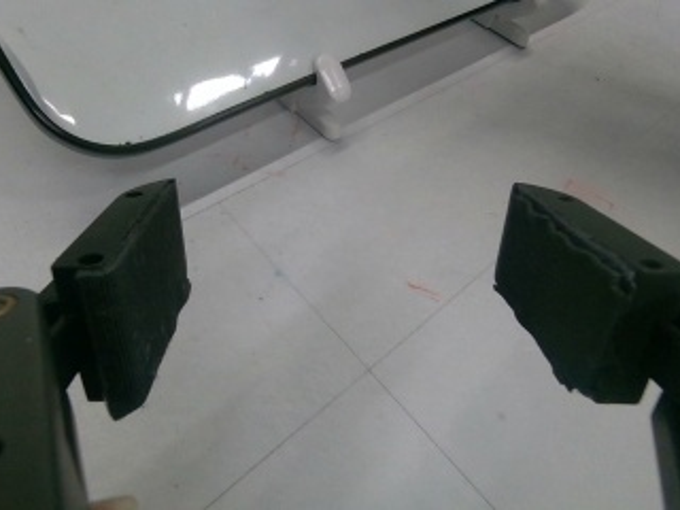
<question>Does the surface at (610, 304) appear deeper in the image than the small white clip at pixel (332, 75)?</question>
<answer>No</answer>
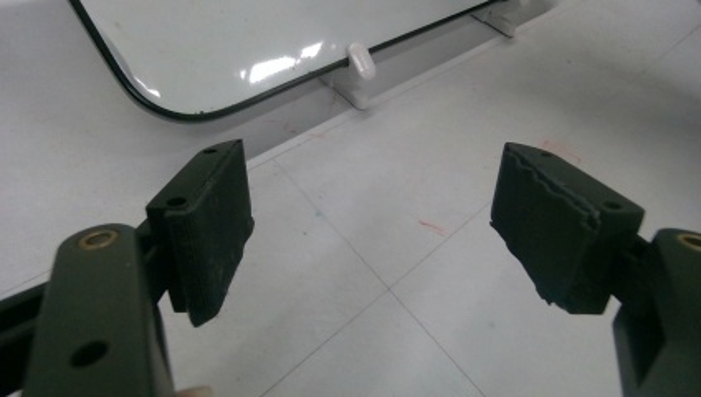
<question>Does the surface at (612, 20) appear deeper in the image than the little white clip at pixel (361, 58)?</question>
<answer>Yes</answer>
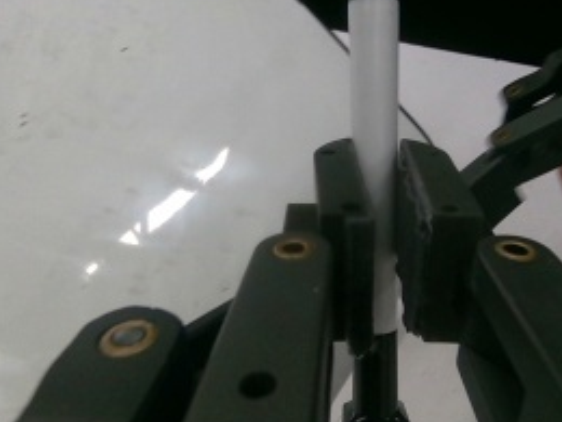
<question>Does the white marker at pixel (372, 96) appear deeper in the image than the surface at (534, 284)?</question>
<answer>Yes</answer>
